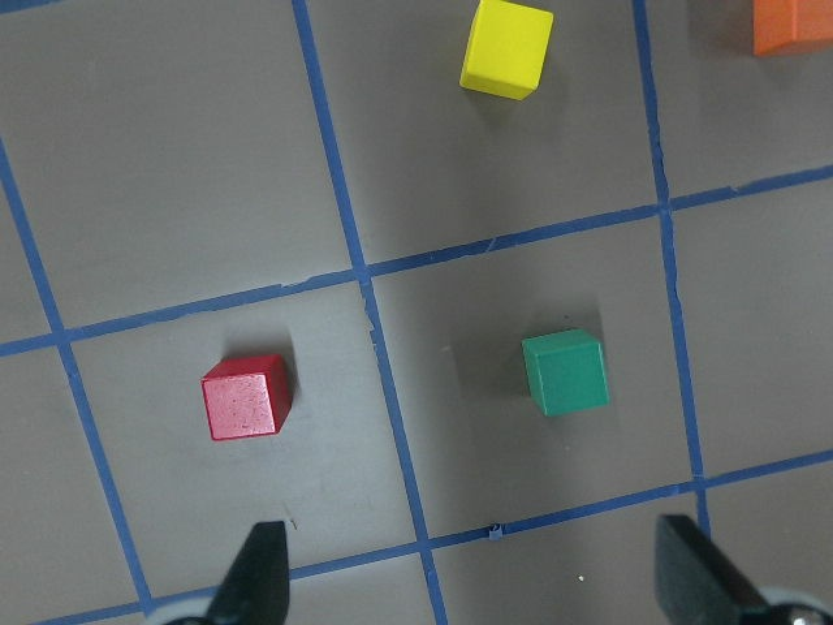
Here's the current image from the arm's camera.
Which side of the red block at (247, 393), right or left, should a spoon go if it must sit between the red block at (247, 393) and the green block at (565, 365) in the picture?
right
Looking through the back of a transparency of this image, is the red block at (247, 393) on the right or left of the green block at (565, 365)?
right
